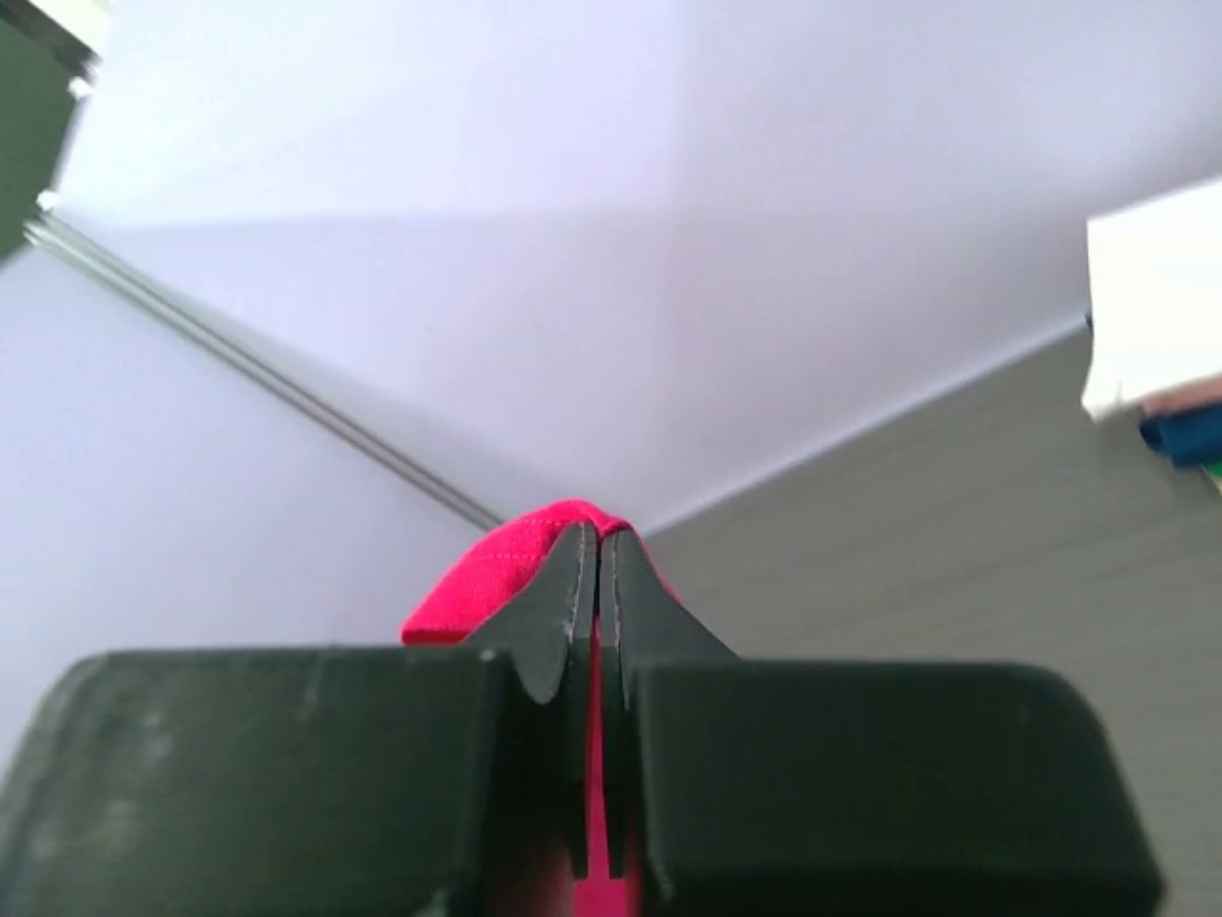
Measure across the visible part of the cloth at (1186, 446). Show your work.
True span ~ 4.2 cm
Endpoints: (1179, 413), (1190, 465)
Apparent span = sqrt((1190 - 1179)**2 + (465 - 413)**2) = 53 px
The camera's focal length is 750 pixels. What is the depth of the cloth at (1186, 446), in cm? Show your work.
Distance = focal length * true span / apparent span = 750 * 4.2 / 53 = 59.4 cm
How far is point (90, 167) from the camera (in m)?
0.901
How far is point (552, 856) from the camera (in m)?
0.068
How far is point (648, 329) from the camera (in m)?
0.930
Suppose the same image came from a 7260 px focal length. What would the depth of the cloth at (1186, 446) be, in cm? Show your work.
Distance = focal length * true span / apparent span = 7260 * 4.2 / 53 = 575.3 cm
